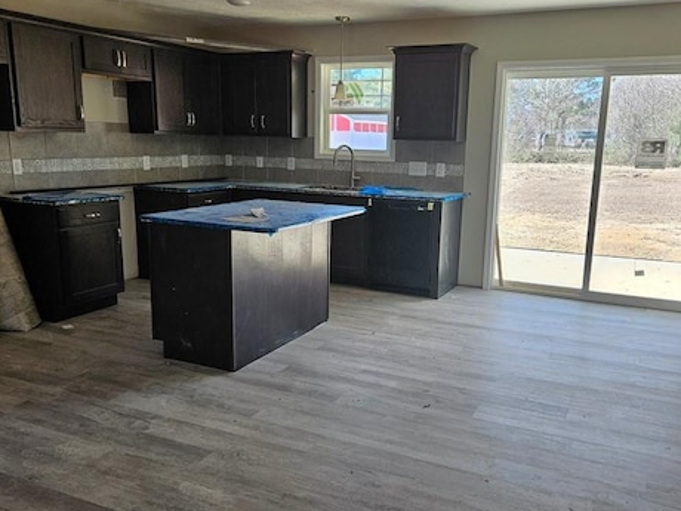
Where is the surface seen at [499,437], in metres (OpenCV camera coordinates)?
(0.77, 0.89, 2.93)

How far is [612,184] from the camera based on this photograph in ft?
17.6

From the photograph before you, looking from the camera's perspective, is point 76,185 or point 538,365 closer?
point 538,365

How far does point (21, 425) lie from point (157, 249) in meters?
1.30

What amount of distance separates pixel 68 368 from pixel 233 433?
141cm

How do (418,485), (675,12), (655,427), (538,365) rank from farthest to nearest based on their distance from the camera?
(675,12)
(538,365)
(655,427)
(418,485)

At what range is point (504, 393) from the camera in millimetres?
3449

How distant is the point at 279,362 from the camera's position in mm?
3899

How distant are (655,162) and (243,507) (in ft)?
14.9

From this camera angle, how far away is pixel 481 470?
263cm

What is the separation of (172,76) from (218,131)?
2.64 ft

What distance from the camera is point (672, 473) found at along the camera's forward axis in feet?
8.56

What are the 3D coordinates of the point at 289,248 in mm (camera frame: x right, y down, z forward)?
(-346, -48, 4174)

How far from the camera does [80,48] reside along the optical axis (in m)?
5.04

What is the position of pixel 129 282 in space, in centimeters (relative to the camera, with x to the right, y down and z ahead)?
(-206, 27, 604)

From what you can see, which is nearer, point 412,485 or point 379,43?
point 412,485

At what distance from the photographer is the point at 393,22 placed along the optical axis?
6023 mm

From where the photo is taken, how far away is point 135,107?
5.96 m

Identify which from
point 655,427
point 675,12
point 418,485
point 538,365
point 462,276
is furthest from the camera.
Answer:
point 462,276

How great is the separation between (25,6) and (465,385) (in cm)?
442

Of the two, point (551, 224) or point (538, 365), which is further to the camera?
point (551, 224)

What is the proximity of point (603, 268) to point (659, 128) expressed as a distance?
4.21ft

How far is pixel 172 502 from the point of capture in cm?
237
